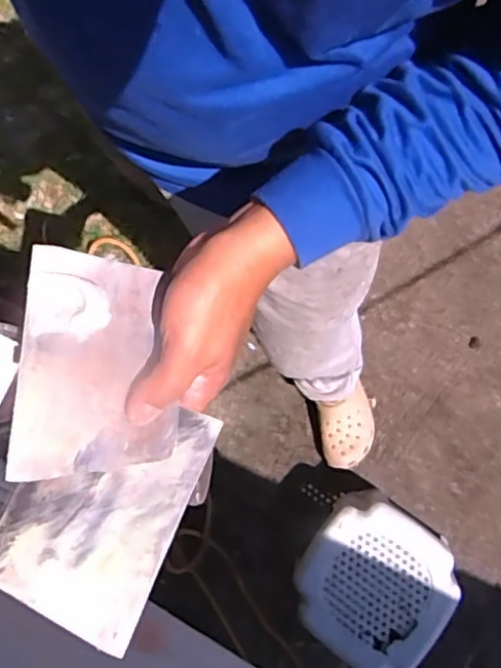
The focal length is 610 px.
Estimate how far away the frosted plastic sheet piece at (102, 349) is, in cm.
37.5
